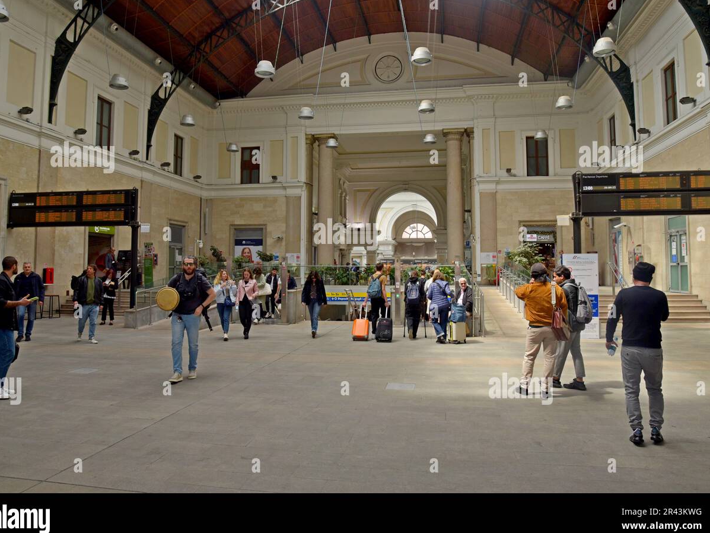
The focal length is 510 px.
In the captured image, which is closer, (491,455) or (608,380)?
(491,455)

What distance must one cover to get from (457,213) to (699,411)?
77.2 feet

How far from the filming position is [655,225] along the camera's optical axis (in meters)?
19.8

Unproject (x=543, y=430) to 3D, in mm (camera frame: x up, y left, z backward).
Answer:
(-1576, -1811, -4989)

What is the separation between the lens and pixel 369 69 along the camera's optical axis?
2994cm

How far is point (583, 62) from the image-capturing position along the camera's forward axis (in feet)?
82.7

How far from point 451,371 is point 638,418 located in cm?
372

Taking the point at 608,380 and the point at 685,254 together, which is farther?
the point at 685,254

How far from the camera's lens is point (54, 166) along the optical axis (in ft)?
61.7

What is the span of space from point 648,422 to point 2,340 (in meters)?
7.29

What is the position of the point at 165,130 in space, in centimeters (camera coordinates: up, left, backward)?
(718, 998, -2678)

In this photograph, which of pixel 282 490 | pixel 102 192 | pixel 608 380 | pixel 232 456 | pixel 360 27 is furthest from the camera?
pixel 360 27

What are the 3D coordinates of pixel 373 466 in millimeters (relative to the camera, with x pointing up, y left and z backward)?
(-1537, -140, -3952)

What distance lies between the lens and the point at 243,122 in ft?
102

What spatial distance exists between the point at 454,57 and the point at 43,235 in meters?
22.8

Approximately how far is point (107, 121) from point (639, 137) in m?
22.5

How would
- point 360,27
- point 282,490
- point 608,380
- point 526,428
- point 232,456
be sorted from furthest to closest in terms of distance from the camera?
point 360,27 > point 608,380 > point 526,428 > point 232,456 > point 282,490

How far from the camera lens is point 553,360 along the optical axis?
6.49m

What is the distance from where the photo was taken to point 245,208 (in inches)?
1201

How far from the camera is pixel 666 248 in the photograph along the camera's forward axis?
19.4 meters

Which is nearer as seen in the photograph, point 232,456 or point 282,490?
point 282,490

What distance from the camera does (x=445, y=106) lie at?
29.3 metres

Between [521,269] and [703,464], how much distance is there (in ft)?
54.7
